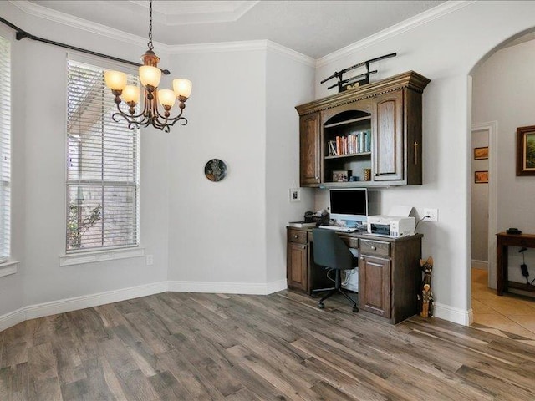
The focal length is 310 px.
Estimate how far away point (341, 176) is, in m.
3.879
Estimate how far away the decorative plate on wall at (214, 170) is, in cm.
386.7
